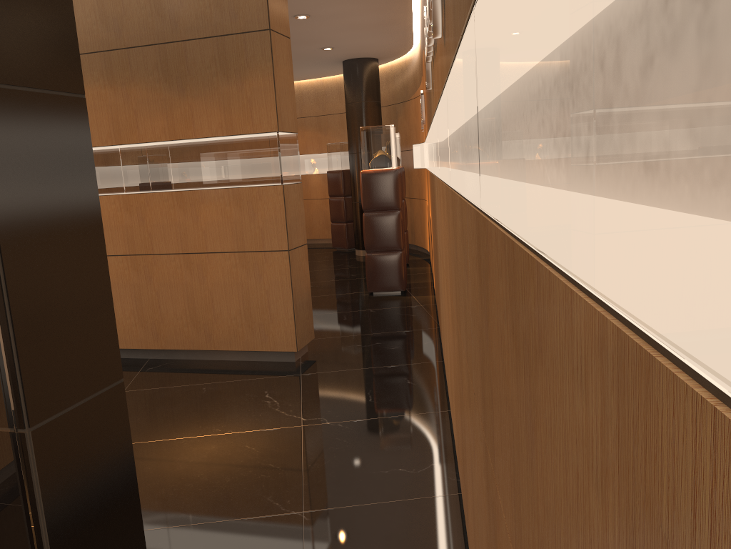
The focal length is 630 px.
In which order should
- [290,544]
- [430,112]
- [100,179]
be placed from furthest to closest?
[100,179], [430,112], [290,544]

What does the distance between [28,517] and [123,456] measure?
37 centimetres

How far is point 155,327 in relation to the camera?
546 centimetres

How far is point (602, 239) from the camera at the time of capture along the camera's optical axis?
0.44m

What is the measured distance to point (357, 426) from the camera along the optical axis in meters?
3.85

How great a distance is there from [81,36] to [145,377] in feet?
9.23

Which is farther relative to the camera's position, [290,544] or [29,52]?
[290,544]

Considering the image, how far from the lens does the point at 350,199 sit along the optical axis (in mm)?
11782

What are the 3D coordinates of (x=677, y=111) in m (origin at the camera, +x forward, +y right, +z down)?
(0.31, 0.15, -0.08)

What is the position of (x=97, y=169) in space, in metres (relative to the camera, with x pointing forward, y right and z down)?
(5.33, -2.26, -0.89)

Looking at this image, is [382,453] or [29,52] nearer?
[29,52]

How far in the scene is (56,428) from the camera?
1745 mm

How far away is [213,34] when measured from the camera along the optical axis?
4842mm

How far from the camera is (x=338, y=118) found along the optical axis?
12.6 metres

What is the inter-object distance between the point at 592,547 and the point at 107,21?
5.55 meters

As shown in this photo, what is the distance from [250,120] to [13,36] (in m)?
3.32

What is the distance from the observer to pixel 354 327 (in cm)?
620

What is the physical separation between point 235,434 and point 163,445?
416mm

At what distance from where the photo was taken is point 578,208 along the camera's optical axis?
51 cm

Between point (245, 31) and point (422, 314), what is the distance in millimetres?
3227

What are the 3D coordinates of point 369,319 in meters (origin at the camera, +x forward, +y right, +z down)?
(6.51, 0.04, 0.46)

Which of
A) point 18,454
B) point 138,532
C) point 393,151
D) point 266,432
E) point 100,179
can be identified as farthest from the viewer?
point 393,151

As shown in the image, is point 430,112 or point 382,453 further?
point 430,112
